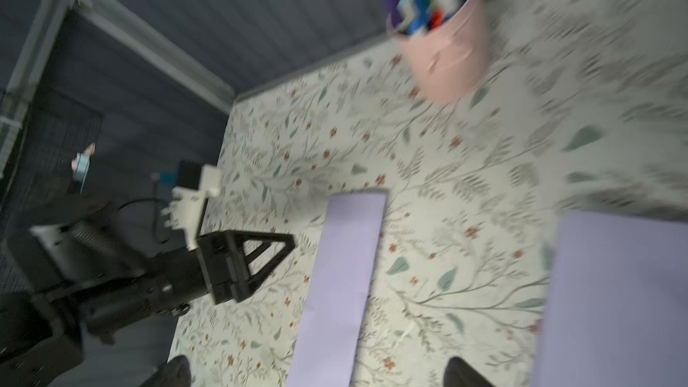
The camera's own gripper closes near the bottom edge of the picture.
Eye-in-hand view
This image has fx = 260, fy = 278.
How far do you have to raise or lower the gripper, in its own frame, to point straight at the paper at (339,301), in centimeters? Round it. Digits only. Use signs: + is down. 19
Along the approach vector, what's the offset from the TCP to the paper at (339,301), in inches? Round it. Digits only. 9
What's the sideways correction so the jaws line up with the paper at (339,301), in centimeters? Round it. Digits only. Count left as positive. -3
